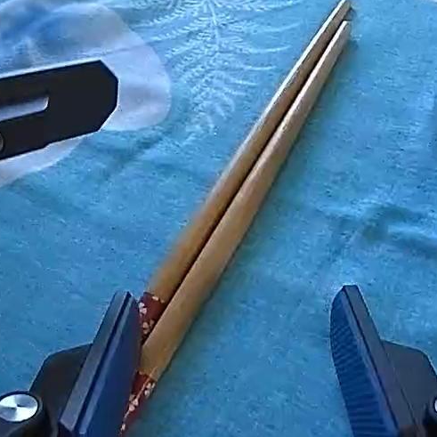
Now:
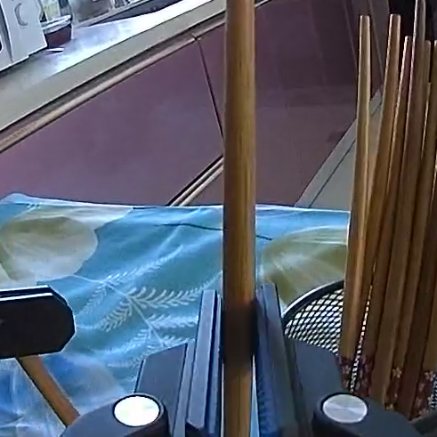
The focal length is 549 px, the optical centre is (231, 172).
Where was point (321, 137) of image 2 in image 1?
out of view
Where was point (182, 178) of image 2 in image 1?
out of view
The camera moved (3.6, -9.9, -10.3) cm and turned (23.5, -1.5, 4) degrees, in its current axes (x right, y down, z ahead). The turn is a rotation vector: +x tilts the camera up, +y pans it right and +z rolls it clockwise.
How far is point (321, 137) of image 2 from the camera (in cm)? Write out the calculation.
In image 1: out of view, so can't triangulate
Depth by eye ≈ 193.5 cm
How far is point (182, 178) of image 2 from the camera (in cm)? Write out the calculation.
In image 1: out of view, so can't triangulate
Depth by eye ≈ 120.4 cm
